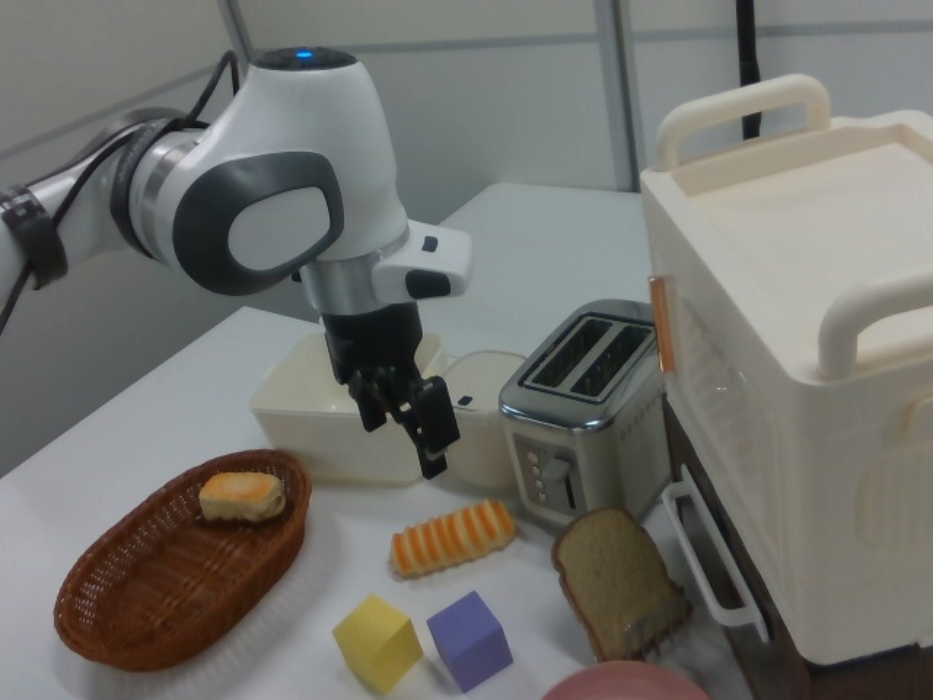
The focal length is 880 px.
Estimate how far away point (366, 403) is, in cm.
78.7
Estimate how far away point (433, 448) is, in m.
0.690
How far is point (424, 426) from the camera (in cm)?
68.3
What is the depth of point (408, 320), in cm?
67.5
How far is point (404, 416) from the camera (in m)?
0.706
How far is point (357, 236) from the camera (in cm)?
61.1
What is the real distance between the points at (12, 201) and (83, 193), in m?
0.044
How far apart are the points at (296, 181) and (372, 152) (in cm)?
6.6
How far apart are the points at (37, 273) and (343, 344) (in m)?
0.214
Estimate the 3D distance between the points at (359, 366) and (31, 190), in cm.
25.4
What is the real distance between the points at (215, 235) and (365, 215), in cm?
11.5
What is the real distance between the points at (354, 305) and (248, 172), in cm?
13.8
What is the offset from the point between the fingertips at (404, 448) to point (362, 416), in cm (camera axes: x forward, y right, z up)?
1.5, -3.9, 2.7
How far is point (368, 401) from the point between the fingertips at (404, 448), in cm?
5.3
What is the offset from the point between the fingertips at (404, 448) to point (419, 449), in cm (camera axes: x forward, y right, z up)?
-5.7, 1.6, 0.5
